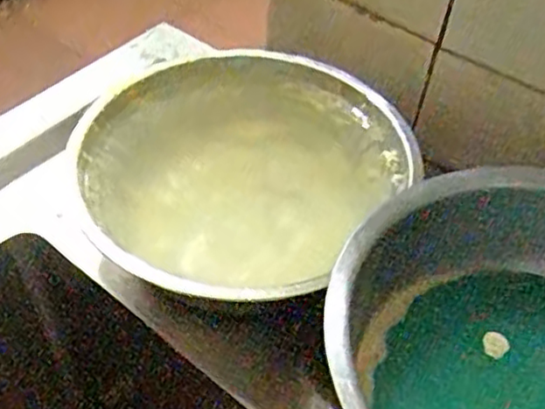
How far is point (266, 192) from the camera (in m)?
0.407
